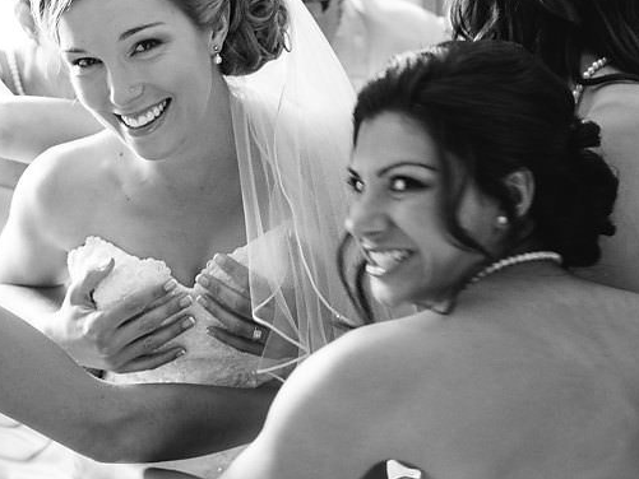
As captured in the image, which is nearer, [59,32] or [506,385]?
[506,385]

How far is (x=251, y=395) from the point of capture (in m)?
2.25

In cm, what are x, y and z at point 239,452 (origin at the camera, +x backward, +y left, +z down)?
(-230, 14, 37)

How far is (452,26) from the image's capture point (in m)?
2.16

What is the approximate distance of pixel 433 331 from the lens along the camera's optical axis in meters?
1.61

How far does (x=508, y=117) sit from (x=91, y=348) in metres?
0.92

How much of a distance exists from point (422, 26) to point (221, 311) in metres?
2.02

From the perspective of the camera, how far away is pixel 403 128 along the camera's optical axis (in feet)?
5.44

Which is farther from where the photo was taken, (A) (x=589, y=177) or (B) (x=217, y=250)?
(B) (x=217, y=250)

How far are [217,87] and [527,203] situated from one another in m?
0.88

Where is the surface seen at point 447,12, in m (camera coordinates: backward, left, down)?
(-2.19, -0.22, -0.38)

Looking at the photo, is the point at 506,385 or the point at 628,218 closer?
the point at 506,385

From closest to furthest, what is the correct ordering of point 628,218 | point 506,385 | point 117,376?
point 506,385 < point 628,218 < point 117,376

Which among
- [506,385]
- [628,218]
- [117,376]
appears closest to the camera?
[506,385]

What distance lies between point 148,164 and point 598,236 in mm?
958

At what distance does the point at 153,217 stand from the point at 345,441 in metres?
0.92

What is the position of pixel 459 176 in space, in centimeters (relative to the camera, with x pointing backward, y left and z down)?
(-164, -18, -8)

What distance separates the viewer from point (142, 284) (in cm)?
230

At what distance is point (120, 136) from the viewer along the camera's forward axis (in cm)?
231

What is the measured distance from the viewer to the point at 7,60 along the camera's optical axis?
331 centimetres

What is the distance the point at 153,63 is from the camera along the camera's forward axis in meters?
2.17

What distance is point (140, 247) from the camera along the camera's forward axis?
2.39 meters

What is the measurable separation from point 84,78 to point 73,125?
787 millimetres
